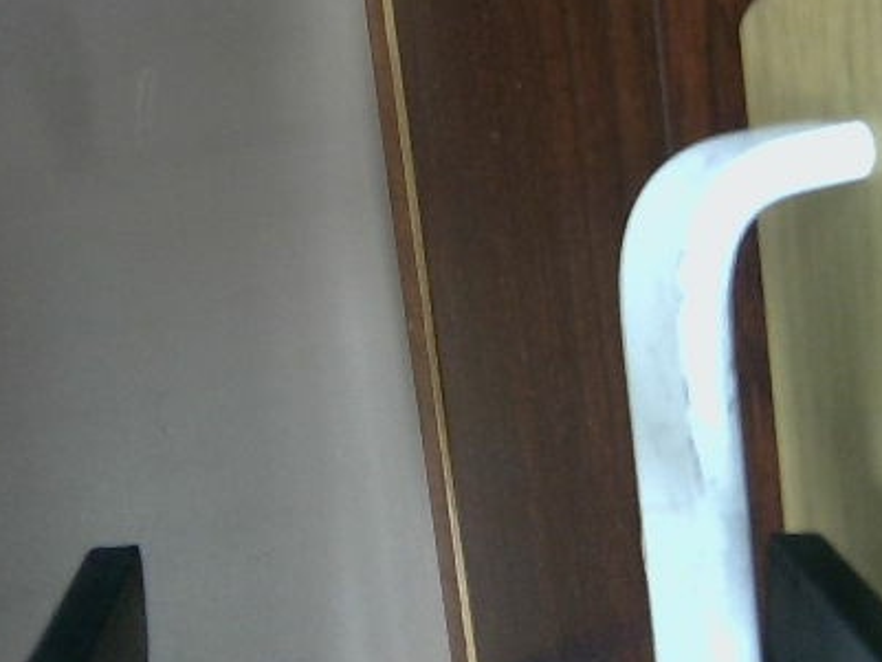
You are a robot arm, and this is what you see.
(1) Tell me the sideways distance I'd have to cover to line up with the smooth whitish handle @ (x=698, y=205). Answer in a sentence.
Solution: To be in line with the smooth whitish handle @ (x=698, y=205), the fingertips should slide 2.6 cm right.
